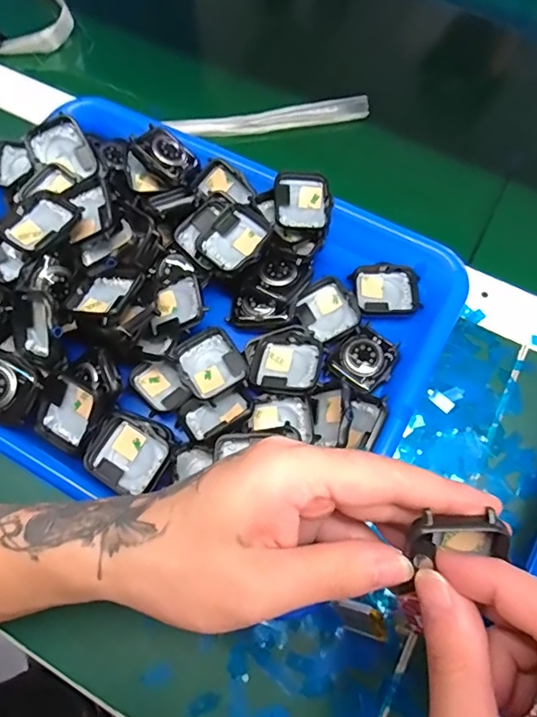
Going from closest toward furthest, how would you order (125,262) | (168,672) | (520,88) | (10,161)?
(168,672) < (125,262) < (10,161) < (520,88)

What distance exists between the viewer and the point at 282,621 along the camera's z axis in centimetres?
26.6

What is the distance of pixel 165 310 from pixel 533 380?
0.799 ft

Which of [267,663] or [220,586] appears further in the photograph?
[267,663]

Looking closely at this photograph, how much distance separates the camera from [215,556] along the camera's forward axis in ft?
0.565

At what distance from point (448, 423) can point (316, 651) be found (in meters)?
0.152

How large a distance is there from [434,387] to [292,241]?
132 mm

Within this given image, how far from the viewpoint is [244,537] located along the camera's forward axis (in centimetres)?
17.6

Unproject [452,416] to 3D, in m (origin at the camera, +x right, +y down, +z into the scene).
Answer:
(0.116, 0.037, 0.306)

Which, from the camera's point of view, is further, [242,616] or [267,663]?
[267,663]

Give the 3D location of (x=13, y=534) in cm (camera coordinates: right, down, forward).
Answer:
(-10.6, 7.3, 20.1)

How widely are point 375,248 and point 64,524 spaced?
252 millimetres

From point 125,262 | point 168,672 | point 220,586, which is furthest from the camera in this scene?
point 125,262

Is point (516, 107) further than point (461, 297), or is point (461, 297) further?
point (516, 107)

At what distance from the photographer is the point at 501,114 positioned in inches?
39.57

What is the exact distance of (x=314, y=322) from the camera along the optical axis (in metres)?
0.326

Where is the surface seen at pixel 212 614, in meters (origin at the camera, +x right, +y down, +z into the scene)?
(-0.020, 0.091, 0.172)

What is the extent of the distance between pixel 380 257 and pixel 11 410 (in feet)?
0.822

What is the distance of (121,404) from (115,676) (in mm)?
147

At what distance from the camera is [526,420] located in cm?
30.9

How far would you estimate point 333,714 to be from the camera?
25.0cm

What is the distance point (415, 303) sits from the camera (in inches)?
12.85

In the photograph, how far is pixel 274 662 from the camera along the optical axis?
0.259 metres
